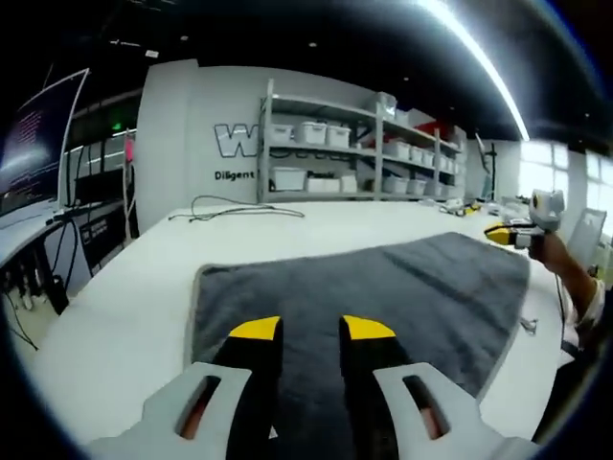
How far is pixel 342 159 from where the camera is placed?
3.022m

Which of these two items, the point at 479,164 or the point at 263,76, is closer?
the point at 263,76

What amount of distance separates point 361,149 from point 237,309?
2.566 meters

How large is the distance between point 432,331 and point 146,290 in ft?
1.220

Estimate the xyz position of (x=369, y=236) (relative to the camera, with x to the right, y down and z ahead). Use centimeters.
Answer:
(15.4, 2.0, 52.0)

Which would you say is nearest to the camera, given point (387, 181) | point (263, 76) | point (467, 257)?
point (467, 257)

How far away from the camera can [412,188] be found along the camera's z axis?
3189mm

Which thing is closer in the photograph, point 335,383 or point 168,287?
point 335,383

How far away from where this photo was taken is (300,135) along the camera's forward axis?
7.164 ft

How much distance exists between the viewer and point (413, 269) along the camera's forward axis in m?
0.312

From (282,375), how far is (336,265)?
0.735ft

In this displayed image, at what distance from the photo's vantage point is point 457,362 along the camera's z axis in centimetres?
11.7

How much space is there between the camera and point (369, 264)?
33.9 centimetres

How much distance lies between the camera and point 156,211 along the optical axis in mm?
2000

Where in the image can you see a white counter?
(124, 316)

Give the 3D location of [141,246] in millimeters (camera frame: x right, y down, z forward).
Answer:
(-415, 45, 369)

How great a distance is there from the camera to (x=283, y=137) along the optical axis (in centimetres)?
217.7

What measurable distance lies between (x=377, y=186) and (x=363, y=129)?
1.144 meters
